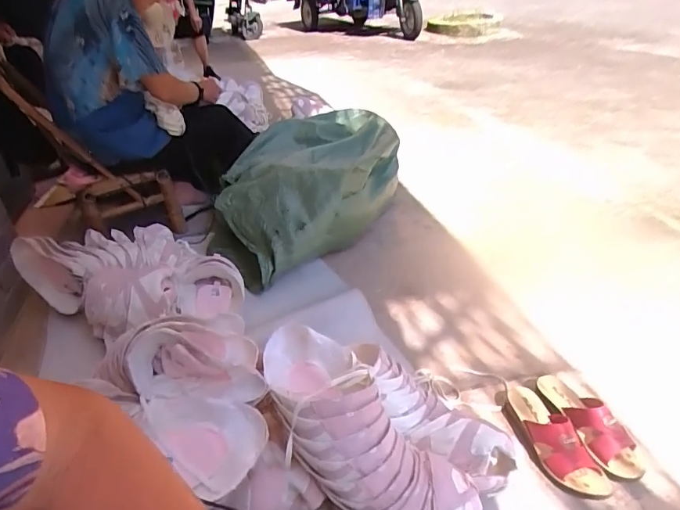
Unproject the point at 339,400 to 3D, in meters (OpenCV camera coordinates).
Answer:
(-0.003, 0.213, 0.680)

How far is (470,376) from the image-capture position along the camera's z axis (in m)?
1.033

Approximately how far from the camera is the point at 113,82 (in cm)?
116.1

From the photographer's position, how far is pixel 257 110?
1850 mm

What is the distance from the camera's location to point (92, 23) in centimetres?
111.9

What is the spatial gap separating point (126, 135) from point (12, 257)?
1.389 ft

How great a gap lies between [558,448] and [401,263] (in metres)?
0.704

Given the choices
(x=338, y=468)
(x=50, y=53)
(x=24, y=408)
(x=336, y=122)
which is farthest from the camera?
(x=336, y=122)

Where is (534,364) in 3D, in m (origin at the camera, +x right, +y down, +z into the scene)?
(0.433, 0.245, 1.074)

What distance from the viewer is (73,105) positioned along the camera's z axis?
3.903 ft

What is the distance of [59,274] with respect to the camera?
3.568ft

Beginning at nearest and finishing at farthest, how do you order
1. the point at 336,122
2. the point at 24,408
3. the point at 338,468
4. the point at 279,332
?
the point at 24,408 < the point at 338,468 < the point at 279,332 < the point at 336,122

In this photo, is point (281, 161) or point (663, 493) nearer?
point (663, 493)

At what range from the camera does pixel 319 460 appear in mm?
666

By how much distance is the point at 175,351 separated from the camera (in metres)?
0.725

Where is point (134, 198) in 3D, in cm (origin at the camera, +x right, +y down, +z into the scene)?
(-63.4, -17.4, 137.6)

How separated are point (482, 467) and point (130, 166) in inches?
44.31

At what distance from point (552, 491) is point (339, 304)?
22.44 inches

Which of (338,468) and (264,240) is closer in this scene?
(338,468)

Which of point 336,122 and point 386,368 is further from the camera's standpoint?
point 336,122

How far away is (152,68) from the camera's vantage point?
1.192 metres

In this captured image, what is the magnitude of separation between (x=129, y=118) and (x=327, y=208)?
23.65 inches

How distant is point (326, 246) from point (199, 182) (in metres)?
0.543
